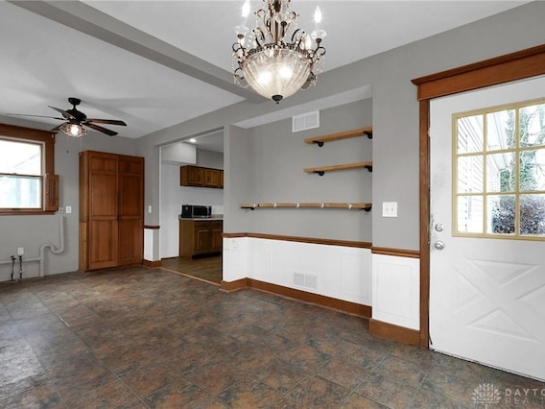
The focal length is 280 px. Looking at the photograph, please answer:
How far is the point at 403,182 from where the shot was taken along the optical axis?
259 cm

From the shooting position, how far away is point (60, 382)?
1953mm

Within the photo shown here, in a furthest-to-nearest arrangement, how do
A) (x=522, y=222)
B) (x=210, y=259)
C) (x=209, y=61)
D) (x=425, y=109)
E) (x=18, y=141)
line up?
(x=210, y=259)
(x=18, y=141)
(x=209, y=61)
(x=425, y=109)
(x=522, y=222)

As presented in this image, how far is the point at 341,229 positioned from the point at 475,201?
1409mm

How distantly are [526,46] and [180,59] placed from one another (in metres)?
2.81

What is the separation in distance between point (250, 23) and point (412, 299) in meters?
2.74

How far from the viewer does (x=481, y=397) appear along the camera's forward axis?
182cm

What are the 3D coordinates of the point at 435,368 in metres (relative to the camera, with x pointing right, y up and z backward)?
(1.24, -1.24, -2.15)

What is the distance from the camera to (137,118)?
4.80 m

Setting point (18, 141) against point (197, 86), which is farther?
point (18, 141)

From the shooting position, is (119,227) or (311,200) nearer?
(311,200)

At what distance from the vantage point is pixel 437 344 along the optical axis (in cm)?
241

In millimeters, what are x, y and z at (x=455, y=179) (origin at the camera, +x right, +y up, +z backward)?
(1525, 212, -2357)

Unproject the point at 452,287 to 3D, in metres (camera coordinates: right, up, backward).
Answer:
(1.50, -0.69, -2.35)

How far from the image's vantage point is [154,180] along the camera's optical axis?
227 inches

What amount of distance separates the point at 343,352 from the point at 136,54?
3.25m

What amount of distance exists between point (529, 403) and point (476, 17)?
2740 mm

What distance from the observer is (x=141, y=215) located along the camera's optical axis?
5.97 m

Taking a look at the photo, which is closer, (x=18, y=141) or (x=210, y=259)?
(x=18, y=141)

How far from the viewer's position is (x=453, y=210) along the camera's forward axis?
2359 mm

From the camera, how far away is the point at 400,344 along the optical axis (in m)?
2.52

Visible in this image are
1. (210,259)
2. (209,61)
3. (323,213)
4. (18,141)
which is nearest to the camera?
(209,61)

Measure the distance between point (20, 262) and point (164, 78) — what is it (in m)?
4.07
